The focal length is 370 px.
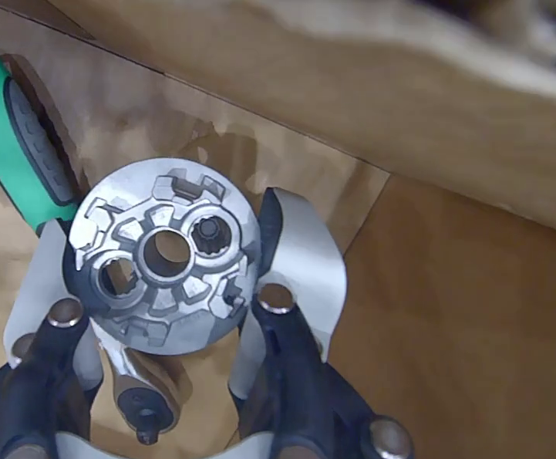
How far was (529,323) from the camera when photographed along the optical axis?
0.111 meters

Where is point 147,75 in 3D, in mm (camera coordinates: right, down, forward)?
(-57, -65, 152)

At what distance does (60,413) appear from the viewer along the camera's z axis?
6.4cm

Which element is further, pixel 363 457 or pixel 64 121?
pixel 64 121

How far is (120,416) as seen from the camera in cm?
20.7

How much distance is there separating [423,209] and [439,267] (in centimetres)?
2.7

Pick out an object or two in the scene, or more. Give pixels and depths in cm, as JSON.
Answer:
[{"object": "wrench", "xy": [145, 404], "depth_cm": 18.1}]

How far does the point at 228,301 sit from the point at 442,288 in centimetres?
7.4

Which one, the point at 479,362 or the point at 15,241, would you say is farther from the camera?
the point at 15,241

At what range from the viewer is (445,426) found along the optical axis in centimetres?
12.1

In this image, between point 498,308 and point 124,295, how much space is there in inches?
4.18

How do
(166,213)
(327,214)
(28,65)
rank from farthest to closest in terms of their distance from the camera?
(327,214) → (28,65) → (166,213)

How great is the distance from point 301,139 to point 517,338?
105mm

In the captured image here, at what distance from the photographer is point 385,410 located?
0.143 metres

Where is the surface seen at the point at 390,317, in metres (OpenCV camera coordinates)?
(0.040, 0.035, 0.157)

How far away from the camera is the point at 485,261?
5.10 inches

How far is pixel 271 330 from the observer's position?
0.272ft

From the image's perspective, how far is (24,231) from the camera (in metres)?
0.161
